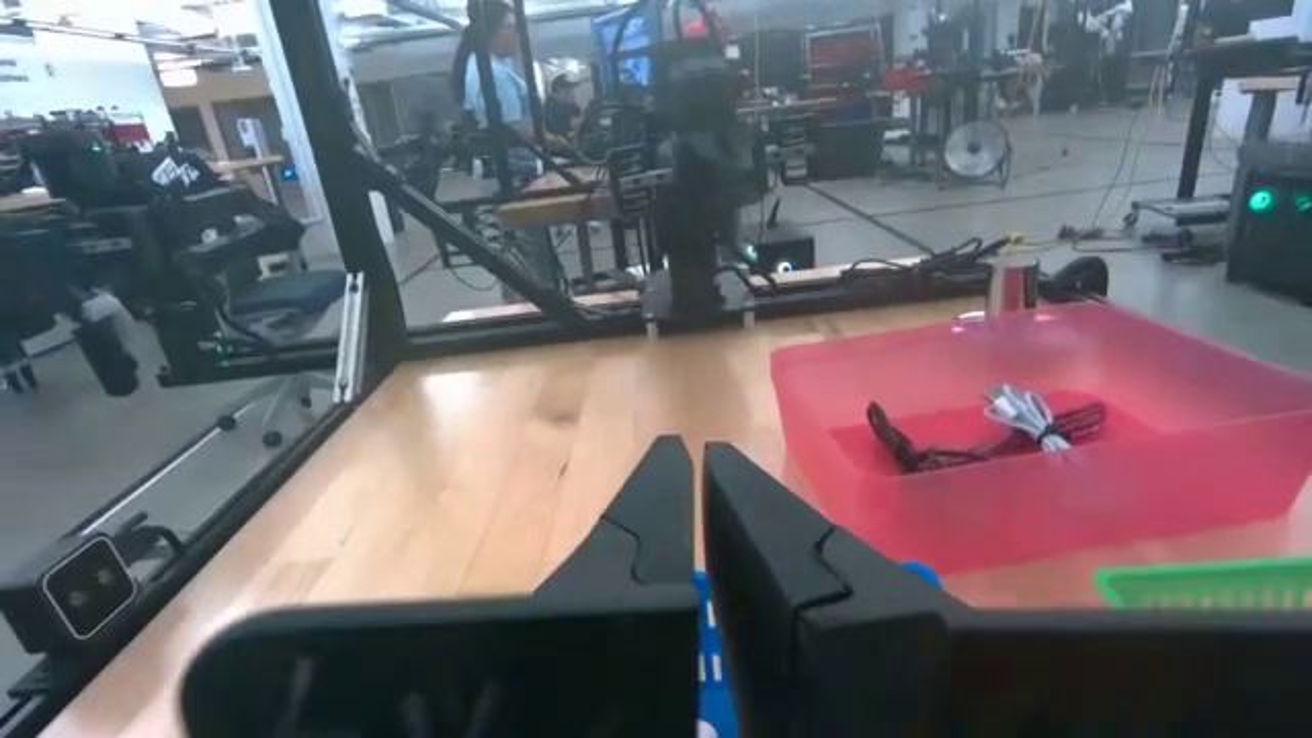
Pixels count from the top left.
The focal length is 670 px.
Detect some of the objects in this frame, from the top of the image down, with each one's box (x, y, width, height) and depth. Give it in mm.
- round floor fan: [941, 121, 72, 66]; 3992 mm
- black office chair: [162, 189, 184, 258]; 838 mm
- silver metal cup: [986, 254, 53, 62]; 570 mm
- red plastic bin: [771, 303, 541, 269]; 321 mm
- bundled cable: [984, 385, 86, 66]; 430 mm
- black square camera: [0, 533, 139, 121]; 345 mm
- green plastic basket: [1095, 558, 217, 51]; 248 mm

